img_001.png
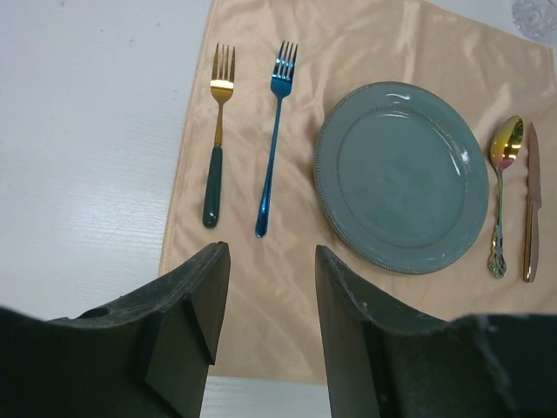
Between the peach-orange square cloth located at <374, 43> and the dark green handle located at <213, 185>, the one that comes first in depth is the dark green handle.
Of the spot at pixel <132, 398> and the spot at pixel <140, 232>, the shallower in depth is the spot at pixel <132, 398>.
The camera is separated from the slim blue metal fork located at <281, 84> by 37.6 centimetres.
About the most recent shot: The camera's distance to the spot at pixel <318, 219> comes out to 36.1 centimetres.
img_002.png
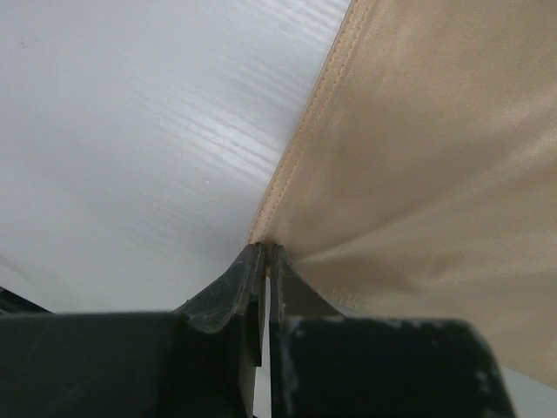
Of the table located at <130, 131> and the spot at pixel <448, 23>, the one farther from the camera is the table located at <130, 131>.
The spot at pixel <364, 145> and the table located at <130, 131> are 9.7 centimetres apart.
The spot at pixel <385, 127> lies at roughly 12.4 centimetres from the camera.
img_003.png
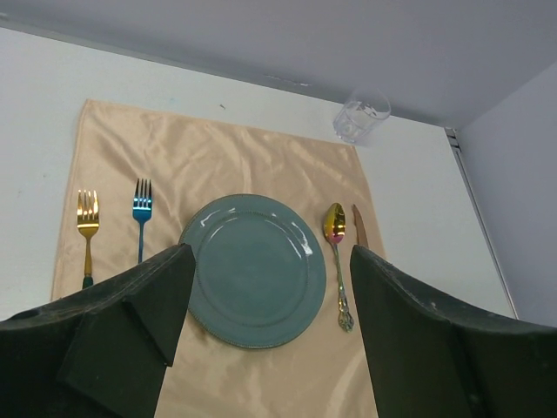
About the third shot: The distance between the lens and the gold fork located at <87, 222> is 42.9 centimetres.
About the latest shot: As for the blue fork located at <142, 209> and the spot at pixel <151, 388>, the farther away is the blue fork located at <142, 209>.
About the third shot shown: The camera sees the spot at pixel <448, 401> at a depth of 6.4 centimetres.
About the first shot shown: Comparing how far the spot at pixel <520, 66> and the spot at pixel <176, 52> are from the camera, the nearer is the spot at pixel <176, 52>.
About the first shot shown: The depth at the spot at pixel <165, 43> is 35.5 centimetres.
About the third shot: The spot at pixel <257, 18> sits 55.9 centimetres from the camera.
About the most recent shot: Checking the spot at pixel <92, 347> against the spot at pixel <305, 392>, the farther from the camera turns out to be the spot at pixel <305, 392>.
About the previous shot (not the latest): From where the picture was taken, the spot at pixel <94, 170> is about 15.5 centimetres away.
